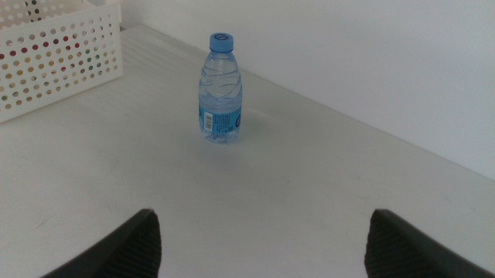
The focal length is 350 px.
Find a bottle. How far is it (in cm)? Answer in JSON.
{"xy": [220, 88], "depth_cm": 48.0}
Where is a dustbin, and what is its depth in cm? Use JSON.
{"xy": [57, 62], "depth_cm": 55.2}
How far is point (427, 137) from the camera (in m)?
0.57
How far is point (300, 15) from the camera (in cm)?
60.1
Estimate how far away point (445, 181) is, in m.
0.53
